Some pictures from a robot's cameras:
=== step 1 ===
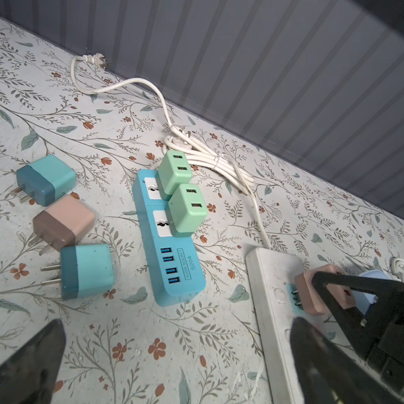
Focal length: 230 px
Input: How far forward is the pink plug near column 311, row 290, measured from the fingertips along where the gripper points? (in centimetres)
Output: 12.0 centimeters
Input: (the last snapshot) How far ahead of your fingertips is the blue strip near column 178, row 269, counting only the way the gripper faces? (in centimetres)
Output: 12.3 centimeters
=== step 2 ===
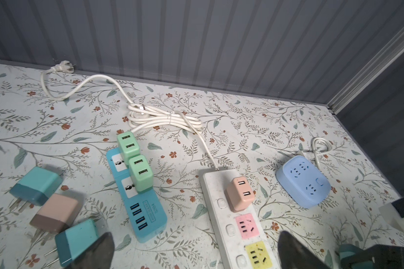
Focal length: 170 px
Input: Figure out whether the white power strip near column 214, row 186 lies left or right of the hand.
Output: right
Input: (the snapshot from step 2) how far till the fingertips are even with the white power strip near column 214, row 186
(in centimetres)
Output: 18.1 centimeters
